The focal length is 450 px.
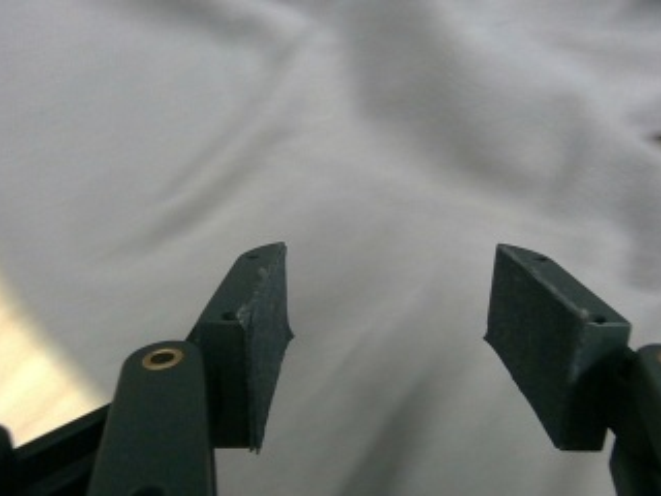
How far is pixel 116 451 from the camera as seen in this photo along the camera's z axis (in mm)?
51

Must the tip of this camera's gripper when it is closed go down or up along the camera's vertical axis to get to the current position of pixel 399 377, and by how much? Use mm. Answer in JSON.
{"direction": "down", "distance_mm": 31}

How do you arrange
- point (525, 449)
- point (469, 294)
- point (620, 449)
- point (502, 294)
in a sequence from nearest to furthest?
point (620, 449) → point (502, 294) → point (525, 449) → point (469, 294)

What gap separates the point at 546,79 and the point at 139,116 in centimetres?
17.2

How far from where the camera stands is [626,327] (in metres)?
0.067

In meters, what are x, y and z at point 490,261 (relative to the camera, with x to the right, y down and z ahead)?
(0.055, 0.005, 0.151)

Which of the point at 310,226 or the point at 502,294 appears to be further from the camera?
the point at 310,226

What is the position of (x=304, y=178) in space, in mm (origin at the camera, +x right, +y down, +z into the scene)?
(-9, -25, 166)

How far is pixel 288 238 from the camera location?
154 mm

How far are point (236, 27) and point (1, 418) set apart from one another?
172mm

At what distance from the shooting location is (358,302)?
0.143 m

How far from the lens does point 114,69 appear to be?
0.623 feet

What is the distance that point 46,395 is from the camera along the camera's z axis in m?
0.130

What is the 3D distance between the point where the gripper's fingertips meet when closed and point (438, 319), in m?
0.037

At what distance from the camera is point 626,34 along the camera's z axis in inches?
8.15

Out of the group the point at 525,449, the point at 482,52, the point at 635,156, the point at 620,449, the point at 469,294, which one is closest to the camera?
the point at 620,449

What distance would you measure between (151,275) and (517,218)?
12.7cm

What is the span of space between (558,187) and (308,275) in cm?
10.1

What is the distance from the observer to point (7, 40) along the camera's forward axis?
0.647 ft

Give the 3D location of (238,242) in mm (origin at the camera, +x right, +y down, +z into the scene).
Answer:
(-31, -2, 153)

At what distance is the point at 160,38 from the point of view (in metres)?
0.199

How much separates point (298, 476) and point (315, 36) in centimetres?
17.7

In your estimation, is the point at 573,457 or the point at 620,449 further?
the point at 573,457

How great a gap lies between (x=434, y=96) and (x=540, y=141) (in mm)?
47

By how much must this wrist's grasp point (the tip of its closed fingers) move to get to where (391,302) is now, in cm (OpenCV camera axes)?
(0.5, 1.0, 3.1)

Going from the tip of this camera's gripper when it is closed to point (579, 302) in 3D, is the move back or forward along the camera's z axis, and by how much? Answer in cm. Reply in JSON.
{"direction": "back", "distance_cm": 4.1}

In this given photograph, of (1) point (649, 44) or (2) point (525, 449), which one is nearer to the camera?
(2) point (525, 449)
